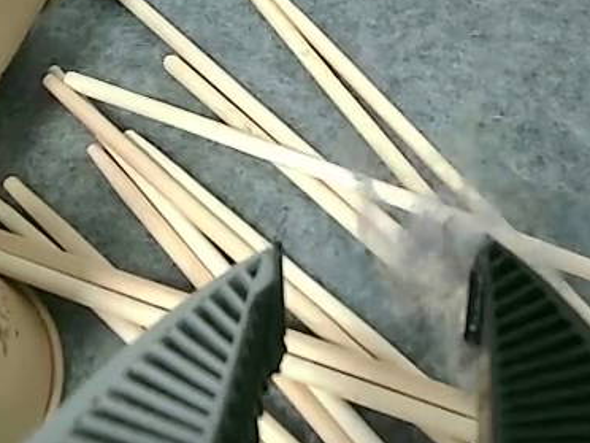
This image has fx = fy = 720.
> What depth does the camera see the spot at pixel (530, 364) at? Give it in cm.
9.9 cm
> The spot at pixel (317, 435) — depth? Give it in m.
0.190 m
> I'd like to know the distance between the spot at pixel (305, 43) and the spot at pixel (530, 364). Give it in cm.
16.0 cm
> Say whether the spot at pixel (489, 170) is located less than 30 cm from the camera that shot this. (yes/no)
yes
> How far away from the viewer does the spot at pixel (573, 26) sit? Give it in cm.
23.4 cm
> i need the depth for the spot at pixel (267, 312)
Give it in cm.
12.2 cm
